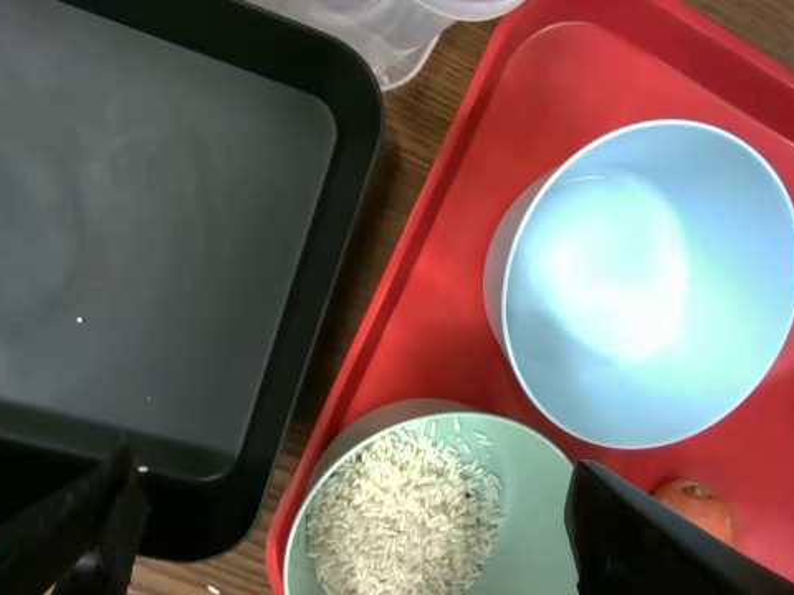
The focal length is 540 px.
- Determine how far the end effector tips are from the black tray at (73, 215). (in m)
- The gap is 0.166 metres.
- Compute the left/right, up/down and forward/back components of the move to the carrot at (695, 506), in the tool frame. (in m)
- Using the gripper's own axes, the move from the fingertips to the carrot at (695, 506) is 0.156 metres to the right, 0.120 metres down and 0.106 metres forward.
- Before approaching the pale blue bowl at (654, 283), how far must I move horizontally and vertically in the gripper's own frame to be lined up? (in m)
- Shift 0.136 metres to the right and 0.028 metres down.
